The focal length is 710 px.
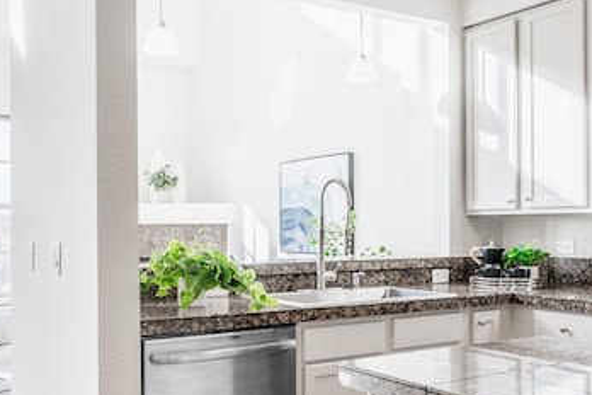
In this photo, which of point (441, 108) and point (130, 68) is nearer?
point (130, 68)

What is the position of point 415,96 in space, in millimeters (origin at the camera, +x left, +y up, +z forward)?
(-790, 662, 4709)

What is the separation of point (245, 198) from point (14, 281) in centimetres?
412

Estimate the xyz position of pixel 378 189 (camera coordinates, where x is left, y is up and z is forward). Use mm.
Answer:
(-586, 52, 5052)

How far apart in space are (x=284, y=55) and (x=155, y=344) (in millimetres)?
4475

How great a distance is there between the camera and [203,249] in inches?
114

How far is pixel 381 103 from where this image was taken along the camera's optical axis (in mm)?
5050

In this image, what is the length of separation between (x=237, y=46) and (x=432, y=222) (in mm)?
3829

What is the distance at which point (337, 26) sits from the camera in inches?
221

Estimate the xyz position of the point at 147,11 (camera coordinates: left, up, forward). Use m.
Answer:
(1.65, 2.07, 8.18)

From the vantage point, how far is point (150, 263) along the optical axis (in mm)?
2804

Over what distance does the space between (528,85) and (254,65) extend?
3812 millimetres

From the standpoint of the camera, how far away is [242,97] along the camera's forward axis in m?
7.26

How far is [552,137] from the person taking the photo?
352cm

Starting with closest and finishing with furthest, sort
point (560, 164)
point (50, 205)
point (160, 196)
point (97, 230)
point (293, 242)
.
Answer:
point (97, 230) → point (50, 205) → point (560, 164) → point (293, 242) → point (160, 196)

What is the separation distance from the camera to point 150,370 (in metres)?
2.30

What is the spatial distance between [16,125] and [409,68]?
2578 mm

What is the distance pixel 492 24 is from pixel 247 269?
1.94 m

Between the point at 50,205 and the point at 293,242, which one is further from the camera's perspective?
the point at 293,242

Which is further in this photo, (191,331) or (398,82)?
(398,82)

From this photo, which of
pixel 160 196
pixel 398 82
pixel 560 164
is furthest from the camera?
pixel 160 196

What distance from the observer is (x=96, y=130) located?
86.2 inches

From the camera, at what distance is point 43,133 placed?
2745 mm
